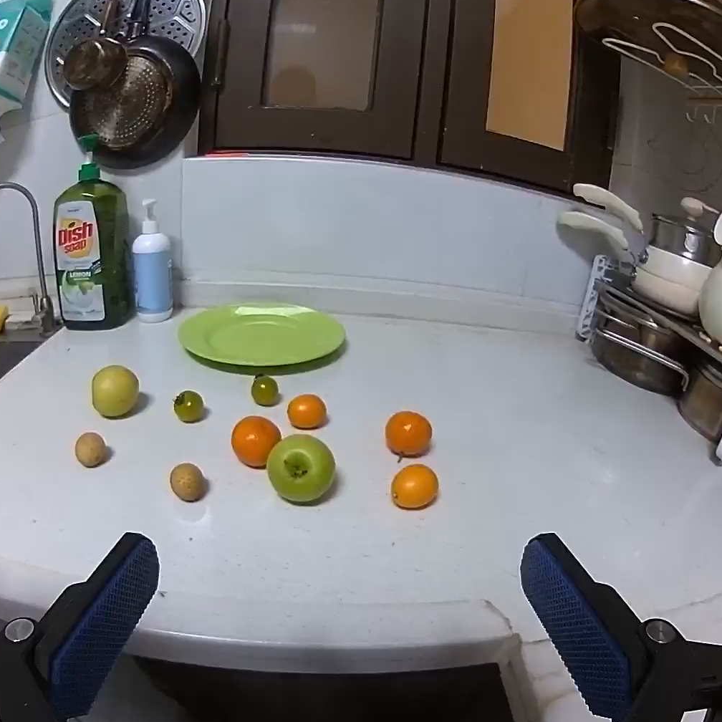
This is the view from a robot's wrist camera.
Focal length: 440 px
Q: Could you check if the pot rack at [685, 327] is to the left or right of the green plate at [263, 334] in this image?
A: right
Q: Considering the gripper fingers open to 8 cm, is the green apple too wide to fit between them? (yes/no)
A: no
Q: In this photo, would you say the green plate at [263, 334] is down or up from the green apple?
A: up
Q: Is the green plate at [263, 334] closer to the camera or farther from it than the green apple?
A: farther
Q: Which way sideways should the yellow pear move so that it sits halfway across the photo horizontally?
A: right
